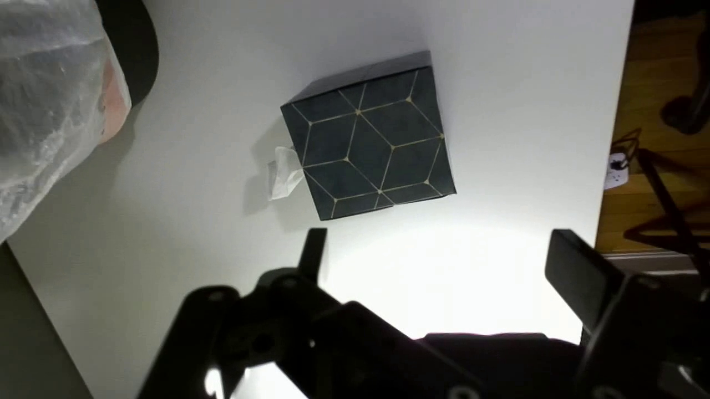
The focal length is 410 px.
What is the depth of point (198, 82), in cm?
45.7
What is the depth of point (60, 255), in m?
0.595
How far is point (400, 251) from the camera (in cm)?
52.5
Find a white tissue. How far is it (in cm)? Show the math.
Location: (285, 174)
Edges: (284, 147), (286, 197)
Size in pixels = sqrt((286 - 284)^2 + (197 - 147)^2) = 50 px
Real size: about 6.1 cm
Depth = focal length * real size / size in pixels = 410 * 6.1 / 50 = 50.0 cm
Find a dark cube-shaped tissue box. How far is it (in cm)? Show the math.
Location: (372, 144)
Edges: (299, 158), (442, 129)
Size in pixels = sqrt((442 - 299)^2 + (158 - 129)^2) = 146 px
Real size: about 12.6 cm
Depth = focal length * real size / size in pixels = 410 * 12.6 / 146 = 35.4 cm
